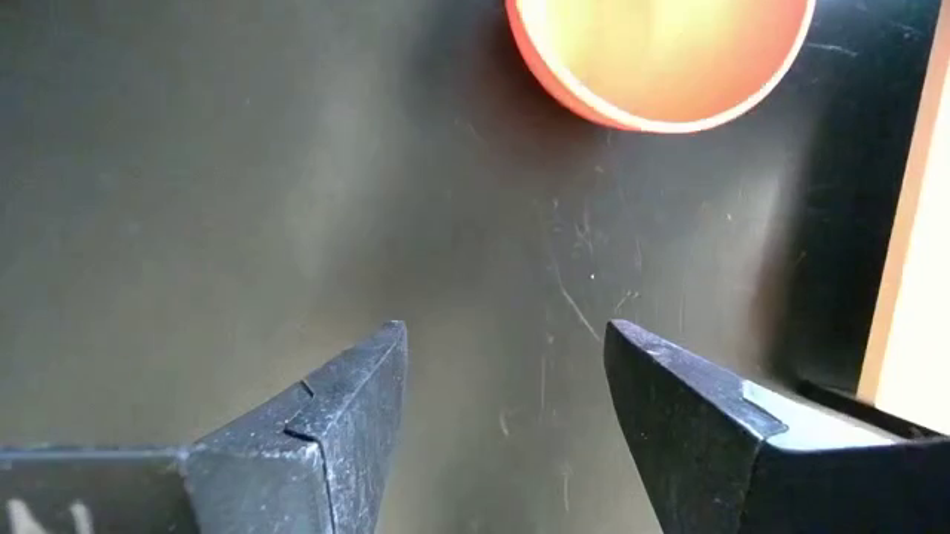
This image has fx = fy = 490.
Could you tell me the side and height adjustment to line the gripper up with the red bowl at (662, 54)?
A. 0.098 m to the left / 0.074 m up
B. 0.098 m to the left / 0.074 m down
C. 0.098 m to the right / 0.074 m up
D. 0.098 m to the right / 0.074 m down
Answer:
C
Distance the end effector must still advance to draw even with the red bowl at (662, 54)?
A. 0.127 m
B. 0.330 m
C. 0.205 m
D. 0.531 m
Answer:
C
